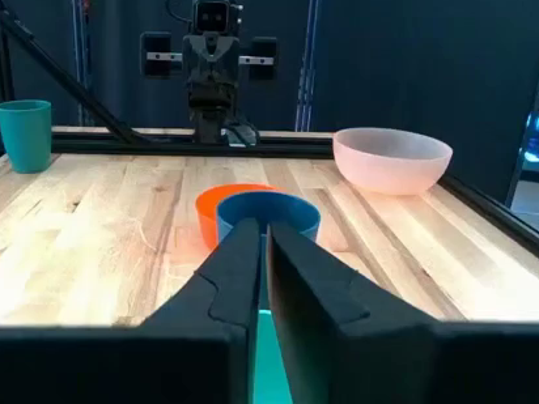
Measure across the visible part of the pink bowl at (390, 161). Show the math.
True size: about 15.5 cm
Edge pixels: (334, 155), (445, 167)
Size in pixels = sqrt((445 - 334)^2 + (167 - 155)^2) = 112 px
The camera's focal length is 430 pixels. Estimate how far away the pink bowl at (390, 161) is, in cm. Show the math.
Distance from the camera = focal length * true size / size in pixels = 430 * 15.5 / 112 = 59.5 cm
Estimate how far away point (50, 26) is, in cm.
162.0
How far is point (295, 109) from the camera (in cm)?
164.7
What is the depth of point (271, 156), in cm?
77.9
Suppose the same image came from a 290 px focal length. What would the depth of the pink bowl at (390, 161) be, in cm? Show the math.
Distance from the camera = focal length * true size / size in pixels = 290 * 15.5 / 112 = 40.1 cm
